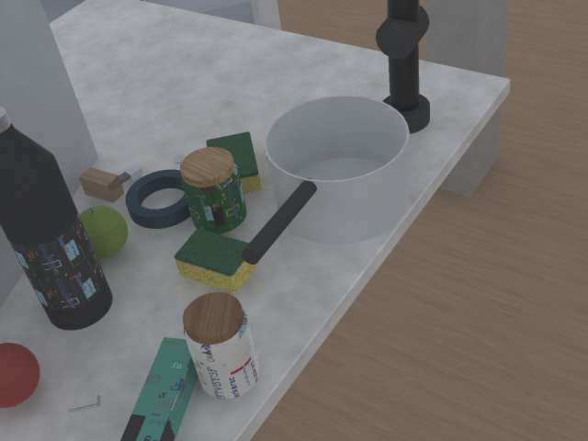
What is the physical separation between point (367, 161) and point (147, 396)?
1.688 ft

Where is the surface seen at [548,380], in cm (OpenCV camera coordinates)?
(64.6, 40.8, 193.7)

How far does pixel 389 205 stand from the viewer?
1.035 m

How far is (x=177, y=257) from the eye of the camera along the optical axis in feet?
3.337

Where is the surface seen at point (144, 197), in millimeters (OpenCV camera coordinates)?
(-232, -35, 1180)

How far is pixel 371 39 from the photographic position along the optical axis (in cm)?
331.7

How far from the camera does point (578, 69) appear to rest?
295.0cm

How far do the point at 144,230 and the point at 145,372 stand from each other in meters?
0.264

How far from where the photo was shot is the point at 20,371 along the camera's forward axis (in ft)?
2.896

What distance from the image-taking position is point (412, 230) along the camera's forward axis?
2404mm

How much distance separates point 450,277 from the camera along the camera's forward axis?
88.10 inches

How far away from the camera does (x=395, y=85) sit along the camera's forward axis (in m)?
1.182

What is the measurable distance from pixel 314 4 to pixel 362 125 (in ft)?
8.654

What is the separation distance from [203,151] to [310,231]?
191 mm

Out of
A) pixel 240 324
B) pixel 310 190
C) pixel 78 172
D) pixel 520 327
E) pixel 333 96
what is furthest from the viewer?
pixel 520 327

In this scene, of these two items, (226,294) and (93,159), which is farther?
(93,159)

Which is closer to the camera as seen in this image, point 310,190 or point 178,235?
point 310,190

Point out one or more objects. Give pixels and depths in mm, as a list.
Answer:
- jar (213, 190): 1040 mm
